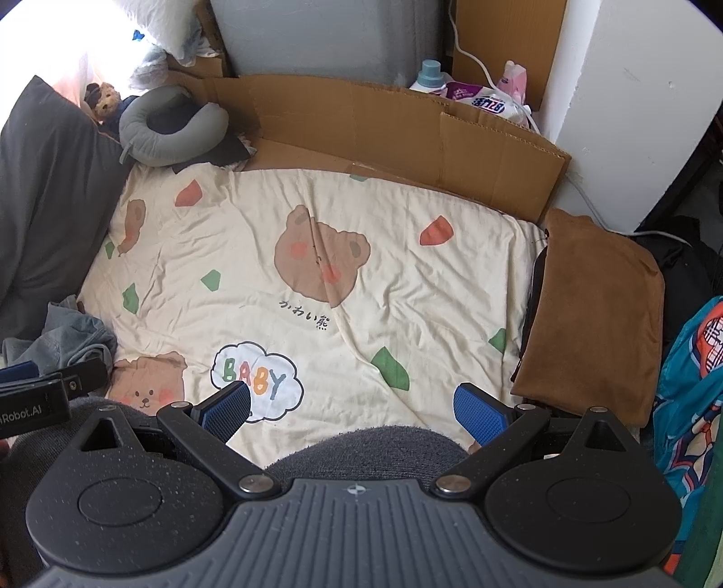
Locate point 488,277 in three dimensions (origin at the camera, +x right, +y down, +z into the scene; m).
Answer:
(0.233, -0.052, 0.576)

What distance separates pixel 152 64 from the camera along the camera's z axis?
544 millimetres

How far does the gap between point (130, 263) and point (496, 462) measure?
32.99 inches

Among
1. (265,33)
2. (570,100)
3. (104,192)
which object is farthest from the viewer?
(104,192)

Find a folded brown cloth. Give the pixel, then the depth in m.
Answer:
[596, 312], 0.421 m

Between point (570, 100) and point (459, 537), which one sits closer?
point (459, 537)

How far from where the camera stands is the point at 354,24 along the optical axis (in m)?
0.466

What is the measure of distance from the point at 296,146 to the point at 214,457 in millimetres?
869

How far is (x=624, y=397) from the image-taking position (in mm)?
391

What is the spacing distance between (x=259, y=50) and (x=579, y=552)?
85.8 cm

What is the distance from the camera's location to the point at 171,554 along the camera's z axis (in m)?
0.034

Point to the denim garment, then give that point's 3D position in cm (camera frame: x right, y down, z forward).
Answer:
[72,337], at (-61.4, 6.7, 52.7)

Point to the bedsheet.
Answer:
(316, 253)

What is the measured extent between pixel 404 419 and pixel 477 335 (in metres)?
0.182

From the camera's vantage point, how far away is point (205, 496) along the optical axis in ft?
0.163

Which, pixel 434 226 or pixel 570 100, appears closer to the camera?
pixel 570 100

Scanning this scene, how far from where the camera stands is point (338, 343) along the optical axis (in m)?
0.558

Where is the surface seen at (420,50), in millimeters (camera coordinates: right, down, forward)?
(133, -555, 573)

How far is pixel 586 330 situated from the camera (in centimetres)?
41.9

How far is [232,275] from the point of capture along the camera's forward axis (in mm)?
632
